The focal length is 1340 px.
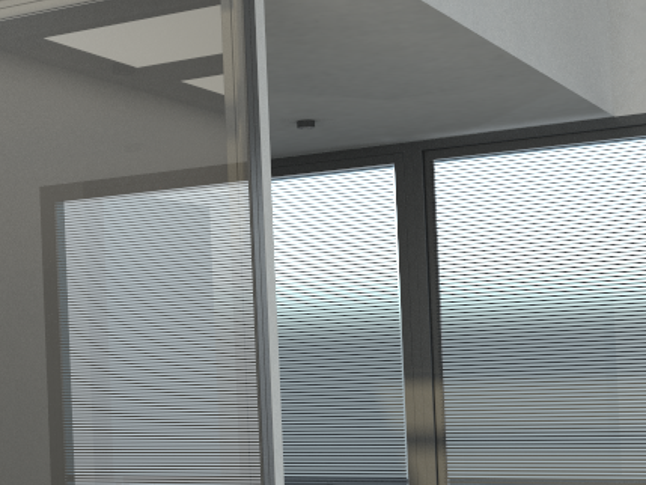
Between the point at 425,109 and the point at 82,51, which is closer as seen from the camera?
the point at 82,51

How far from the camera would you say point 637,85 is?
20.8 feet

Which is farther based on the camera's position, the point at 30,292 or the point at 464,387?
the point at 464,387

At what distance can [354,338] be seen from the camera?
6860 millimetres

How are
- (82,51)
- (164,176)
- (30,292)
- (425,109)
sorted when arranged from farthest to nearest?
(425,109), (164,176), (82,51), (30,292)

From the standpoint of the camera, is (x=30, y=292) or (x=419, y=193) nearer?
(x=30, y=292)

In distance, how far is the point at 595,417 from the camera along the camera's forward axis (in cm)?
634

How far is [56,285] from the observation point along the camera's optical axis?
100 inches

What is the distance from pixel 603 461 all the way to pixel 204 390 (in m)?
3.71

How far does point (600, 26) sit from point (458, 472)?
7.26ft

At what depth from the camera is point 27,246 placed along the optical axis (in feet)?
8.10

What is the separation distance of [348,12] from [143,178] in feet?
4.91

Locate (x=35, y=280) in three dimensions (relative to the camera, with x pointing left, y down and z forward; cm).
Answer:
(54, 7, 248)

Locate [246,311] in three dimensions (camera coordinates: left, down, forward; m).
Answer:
(0.19, 0.17, 3.24)

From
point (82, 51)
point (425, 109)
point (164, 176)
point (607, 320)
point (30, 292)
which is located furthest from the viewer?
point (607, 320)

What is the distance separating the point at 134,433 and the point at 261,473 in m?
0.58

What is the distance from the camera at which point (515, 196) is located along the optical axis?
6.56 m

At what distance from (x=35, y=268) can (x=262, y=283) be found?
92 cm

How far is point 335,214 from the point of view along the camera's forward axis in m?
6.95

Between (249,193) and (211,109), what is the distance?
25cm

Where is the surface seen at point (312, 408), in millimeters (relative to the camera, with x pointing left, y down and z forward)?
(55, 867, 6930)

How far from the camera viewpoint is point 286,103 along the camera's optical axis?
558cm

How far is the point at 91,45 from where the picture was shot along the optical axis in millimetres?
2718
